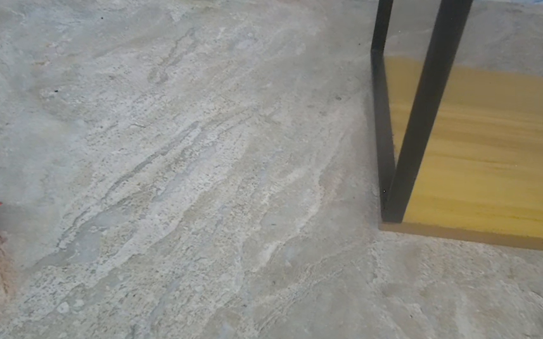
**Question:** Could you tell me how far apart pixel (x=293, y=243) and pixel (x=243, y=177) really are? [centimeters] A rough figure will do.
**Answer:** 6

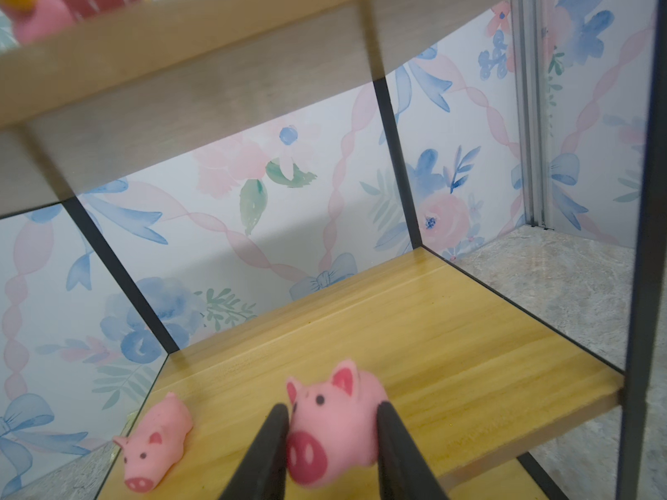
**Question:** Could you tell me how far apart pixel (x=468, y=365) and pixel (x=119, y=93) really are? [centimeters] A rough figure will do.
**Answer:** 19

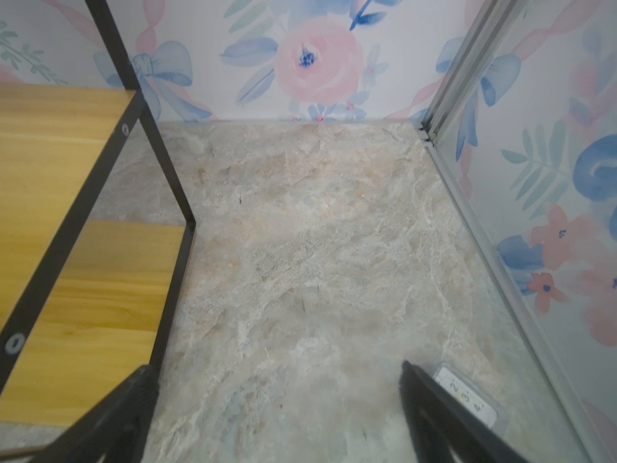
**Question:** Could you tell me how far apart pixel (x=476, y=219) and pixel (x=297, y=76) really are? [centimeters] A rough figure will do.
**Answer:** 36

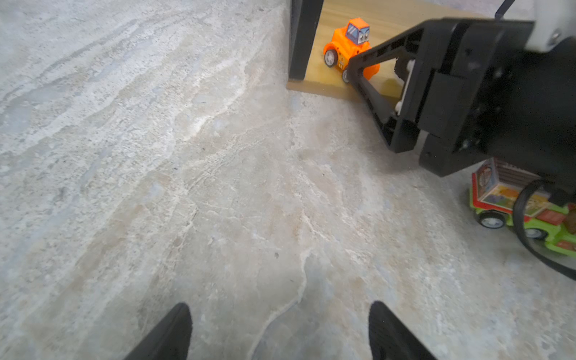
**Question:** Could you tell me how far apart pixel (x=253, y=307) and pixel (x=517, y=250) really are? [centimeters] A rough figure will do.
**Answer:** 18

